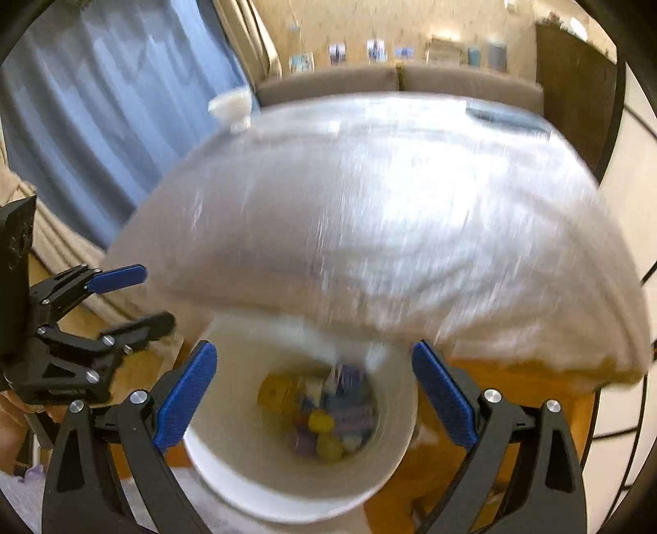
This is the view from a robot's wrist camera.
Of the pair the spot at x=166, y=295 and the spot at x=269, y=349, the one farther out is the spot at x=269, y=349.
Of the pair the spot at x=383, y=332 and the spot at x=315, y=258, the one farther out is the spot at x=315, y=258.
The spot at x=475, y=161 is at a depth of 21 cm.
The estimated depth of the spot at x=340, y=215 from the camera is 21 cm.
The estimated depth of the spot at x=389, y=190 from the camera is 21 cm.
